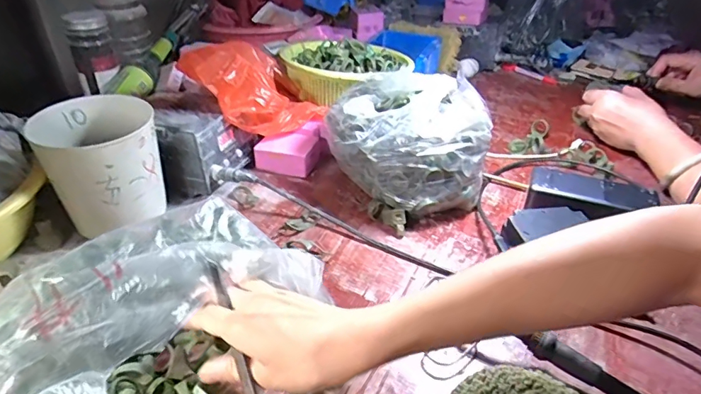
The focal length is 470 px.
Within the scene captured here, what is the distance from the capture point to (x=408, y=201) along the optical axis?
51.3 cm

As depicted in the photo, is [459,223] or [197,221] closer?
[197,221]

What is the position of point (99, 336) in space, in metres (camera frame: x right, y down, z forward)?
(-0.168, 0.093, 0.310)

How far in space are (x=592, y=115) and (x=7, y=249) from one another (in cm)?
73.0

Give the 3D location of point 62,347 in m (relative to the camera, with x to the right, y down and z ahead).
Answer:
(-0.186, 0.097, 0.301)

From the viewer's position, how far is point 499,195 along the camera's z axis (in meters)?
0.58

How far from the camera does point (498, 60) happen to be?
3.012 feet

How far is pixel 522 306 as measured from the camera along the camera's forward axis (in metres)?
0.27

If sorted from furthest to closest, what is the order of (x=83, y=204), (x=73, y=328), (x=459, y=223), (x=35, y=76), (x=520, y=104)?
(x=35, y=76), (x=520, y=104), (x=459, y=223), (x=83, y=204), (x=73, y=328)

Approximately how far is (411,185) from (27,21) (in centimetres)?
109.8

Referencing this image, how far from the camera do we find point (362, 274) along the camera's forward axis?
46.2 centimetres

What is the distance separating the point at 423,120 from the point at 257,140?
0.736ft

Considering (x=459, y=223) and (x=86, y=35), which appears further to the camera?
(x=86, y=35)

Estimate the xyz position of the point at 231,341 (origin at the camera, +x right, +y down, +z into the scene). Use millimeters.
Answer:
(-76, 93, 300)

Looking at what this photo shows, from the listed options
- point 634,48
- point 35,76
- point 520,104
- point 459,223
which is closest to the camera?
point 459,223

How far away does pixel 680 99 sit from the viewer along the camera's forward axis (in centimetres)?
75.2

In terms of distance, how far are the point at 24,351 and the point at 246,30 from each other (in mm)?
660

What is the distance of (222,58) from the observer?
0.54m

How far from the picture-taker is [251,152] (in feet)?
2.01

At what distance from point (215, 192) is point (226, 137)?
70 millimetres

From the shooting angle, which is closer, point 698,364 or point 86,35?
point 698,364

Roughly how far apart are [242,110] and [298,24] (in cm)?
34.9

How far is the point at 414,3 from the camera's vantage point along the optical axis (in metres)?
1.16
